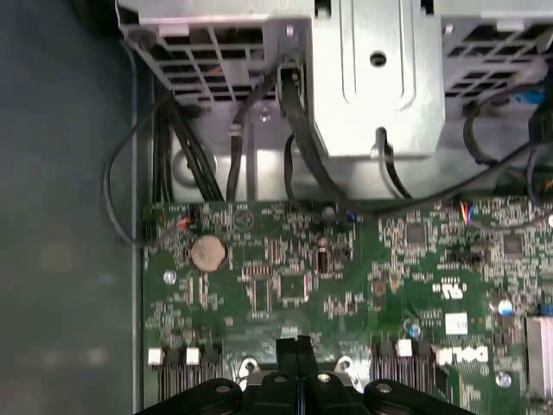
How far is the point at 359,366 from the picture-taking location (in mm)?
199

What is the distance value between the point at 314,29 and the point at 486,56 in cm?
9.2

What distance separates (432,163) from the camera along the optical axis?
0.218 meters

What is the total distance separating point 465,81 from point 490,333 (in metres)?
0.146

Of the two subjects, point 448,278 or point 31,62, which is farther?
point 448,278

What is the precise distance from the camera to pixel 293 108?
0.135m

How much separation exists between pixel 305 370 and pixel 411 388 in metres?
0.037

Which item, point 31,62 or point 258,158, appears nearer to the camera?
point 31,62

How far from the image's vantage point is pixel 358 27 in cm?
12.5

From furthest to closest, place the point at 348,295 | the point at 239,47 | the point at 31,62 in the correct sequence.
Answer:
the point at 348,295
the point at 239,47
the point at 31,62

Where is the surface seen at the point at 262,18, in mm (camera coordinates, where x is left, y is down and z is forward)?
(5, -73, 129)

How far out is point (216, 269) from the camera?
199mm

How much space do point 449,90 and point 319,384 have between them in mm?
181

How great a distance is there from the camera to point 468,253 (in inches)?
7.94

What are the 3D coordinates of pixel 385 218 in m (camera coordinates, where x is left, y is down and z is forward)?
(-0.066, 0.004, 0.203)

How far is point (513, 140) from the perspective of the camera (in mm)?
220

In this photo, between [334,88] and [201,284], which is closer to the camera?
[334,88]

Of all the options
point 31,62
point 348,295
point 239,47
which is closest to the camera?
point 31,62

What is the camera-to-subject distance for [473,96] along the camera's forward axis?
20.9 centimetres

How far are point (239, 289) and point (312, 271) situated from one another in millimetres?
44

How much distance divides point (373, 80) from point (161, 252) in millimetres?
149

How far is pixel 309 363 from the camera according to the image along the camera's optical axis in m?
0.127

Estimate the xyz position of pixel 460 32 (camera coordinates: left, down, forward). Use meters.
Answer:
(-0.076, -0.073, 0.139)
